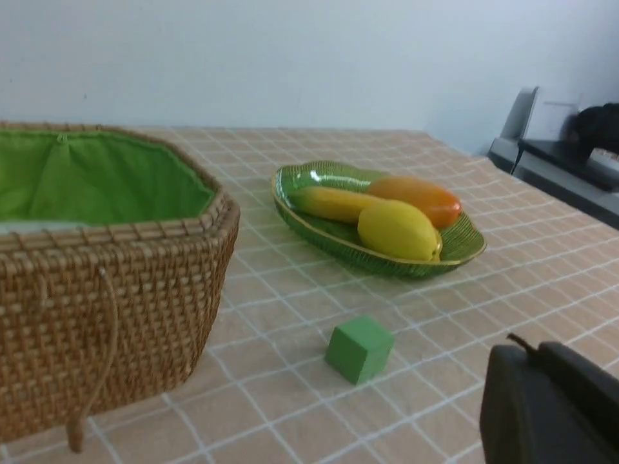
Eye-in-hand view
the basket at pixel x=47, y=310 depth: 11.4 inches
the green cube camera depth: 17.6 inches
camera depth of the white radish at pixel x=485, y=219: not visible
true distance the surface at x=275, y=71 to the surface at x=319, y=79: 3.9 inches
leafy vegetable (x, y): not visible
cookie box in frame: no
